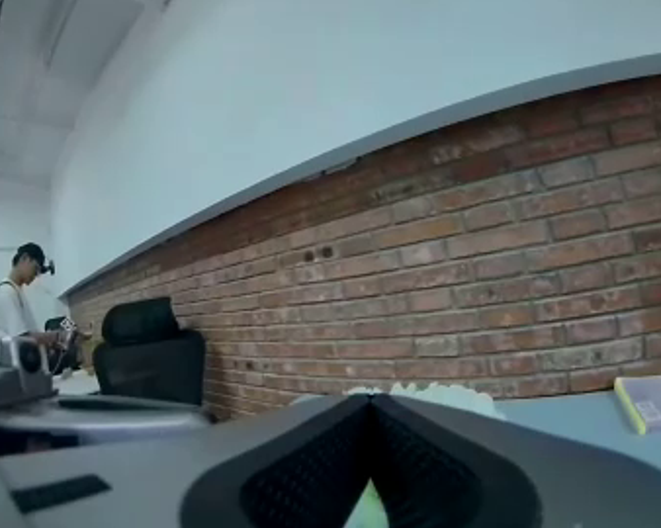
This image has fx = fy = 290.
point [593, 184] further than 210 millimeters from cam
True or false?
True.
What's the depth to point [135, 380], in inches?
The depth of point [135, 380] is 43.5 inches.
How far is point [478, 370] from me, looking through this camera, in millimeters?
Seen from the camera, point [478, 370] lies at a depth of 637 millimeters.
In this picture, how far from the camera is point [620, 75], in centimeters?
The distance between the lens and point [620, 75] is 35.0 centimeters.
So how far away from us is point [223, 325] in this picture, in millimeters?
Point [223, 325] has a depth from the camera of 1196 millimeters.
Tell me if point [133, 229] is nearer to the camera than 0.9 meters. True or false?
False.
